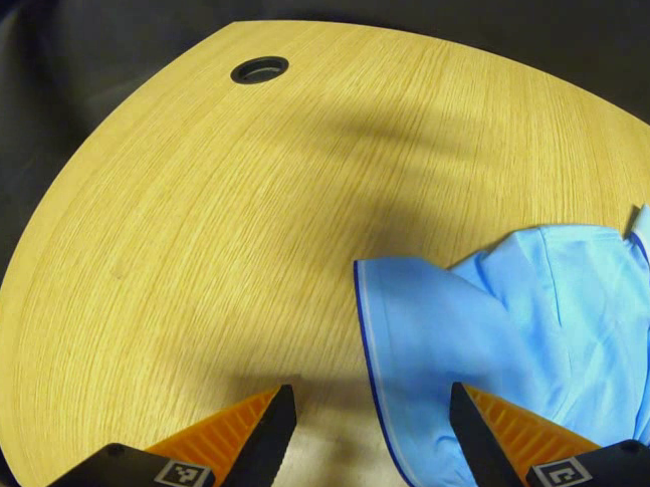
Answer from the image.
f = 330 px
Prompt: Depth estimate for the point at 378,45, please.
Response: 28 cm

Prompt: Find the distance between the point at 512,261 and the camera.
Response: 17 cm

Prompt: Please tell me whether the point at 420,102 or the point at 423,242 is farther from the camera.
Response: the point at 420,102

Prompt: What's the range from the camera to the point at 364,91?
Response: 25 cm

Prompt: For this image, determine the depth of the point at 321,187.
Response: 21 cm

